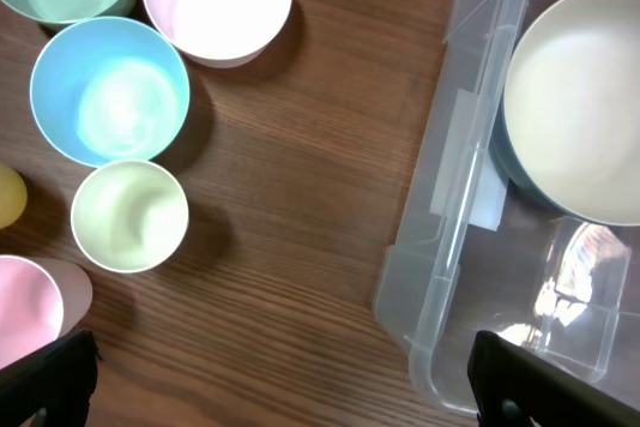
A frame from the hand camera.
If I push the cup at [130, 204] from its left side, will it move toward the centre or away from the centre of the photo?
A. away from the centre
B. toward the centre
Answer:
B
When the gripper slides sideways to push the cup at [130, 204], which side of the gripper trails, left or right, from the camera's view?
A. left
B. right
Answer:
B
